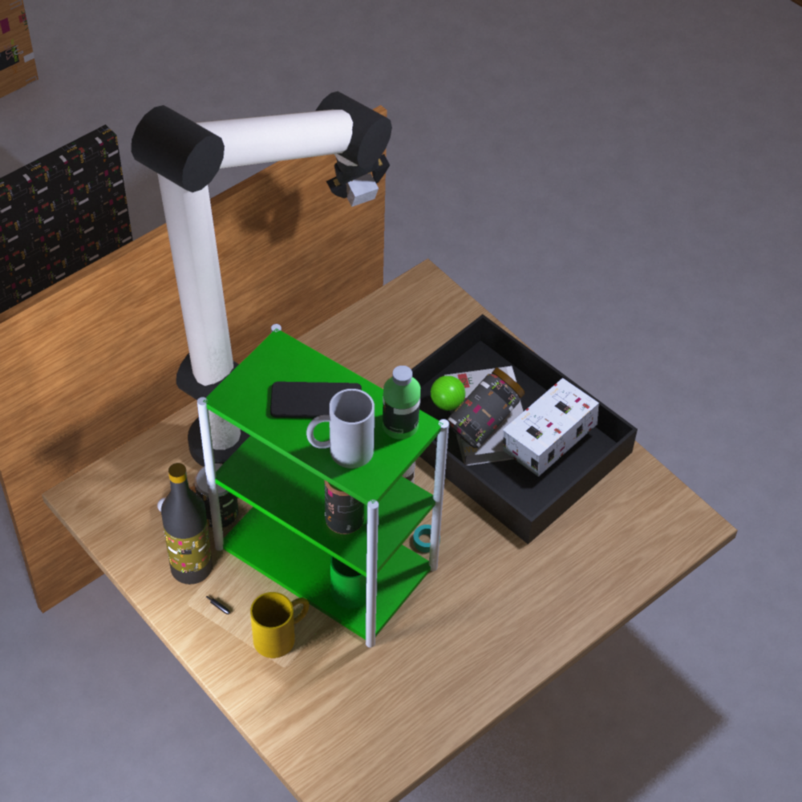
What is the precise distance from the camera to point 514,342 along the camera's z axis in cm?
318.9

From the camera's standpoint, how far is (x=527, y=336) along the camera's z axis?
4121mm

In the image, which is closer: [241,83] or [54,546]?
[54,546]

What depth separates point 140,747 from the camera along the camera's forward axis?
133.90 inches

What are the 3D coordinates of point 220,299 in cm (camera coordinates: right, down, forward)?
(-30.5, -17.2, 274.2)

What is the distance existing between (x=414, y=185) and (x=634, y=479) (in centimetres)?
160.5

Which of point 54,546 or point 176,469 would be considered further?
point 54,546

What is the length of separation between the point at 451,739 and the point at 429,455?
1.877ft

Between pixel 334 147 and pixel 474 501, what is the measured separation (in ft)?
2.413

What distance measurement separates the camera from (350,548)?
2703mm

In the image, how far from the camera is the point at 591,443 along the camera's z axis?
3125mm

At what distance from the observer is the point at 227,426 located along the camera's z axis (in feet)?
9.862

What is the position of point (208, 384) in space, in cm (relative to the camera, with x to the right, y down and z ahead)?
(-34.5, -2.9, 289.9)

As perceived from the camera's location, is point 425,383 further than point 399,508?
Yes

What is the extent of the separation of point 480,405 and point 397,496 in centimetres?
32.6

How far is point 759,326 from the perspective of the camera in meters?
4.159

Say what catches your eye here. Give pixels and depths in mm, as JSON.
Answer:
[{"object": "box", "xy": [550, 427], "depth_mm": 3017}, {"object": "phone", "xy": [305, 398], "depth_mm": 2620}]

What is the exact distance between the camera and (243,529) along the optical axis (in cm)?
297.2
